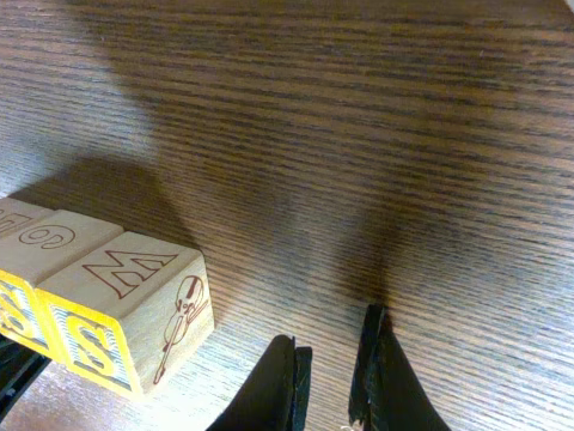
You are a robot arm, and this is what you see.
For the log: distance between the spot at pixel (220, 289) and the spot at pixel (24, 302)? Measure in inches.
About 2 inches

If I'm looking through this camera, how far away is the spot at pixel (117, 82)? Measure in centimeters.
About 10 centimeters

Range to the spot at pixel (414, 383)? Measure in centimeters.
About 7 centimeters

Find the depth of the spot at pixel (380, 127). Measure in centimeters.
About 7 centimeters

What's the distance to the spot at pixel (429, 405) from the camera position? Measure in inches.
About 2 inches

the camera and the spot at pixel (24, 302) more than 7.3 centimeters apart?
Yes

